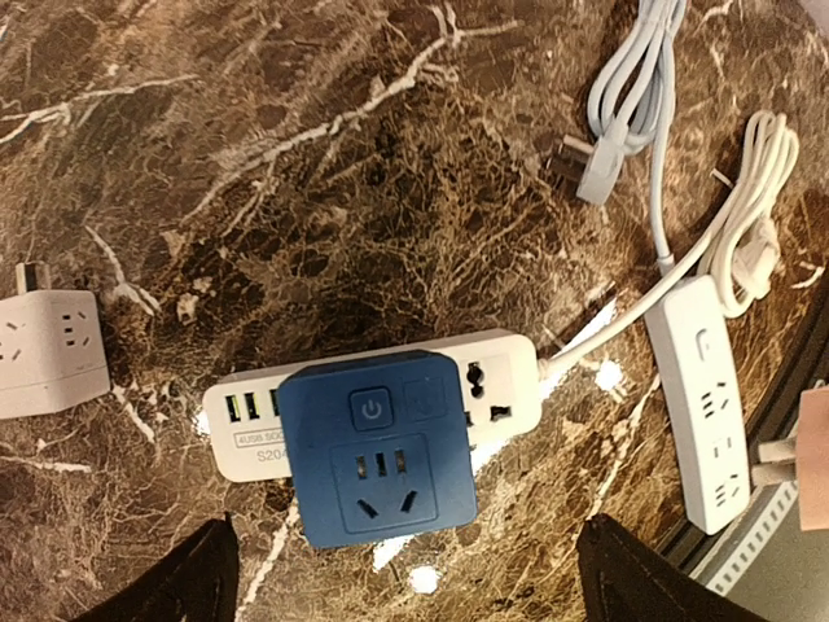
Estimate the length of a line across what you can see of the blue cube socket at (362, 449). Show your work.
Physical span: about 5.7 cm
Opposite edges: (291, 461), (466, 434)
Span in the image = sqrt((466 - 291)^2 + (461 - 434)^2) = 177 px
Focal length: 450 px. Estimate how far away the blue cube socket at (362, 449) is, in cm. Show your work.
Depth = focal length * physical span / span in the image = 450 * 5.7 / 177 = 14.5 cm
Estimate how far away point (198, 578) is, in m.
0.072
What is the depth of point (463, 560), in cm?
23.5
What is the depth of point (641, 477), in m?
0.245
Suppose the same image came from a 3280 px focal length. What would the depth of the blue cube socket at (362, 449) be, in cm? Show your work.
Depth = focal length * physical span / span in the image = 3280 * 5.7 / 177 = 105.6 cm
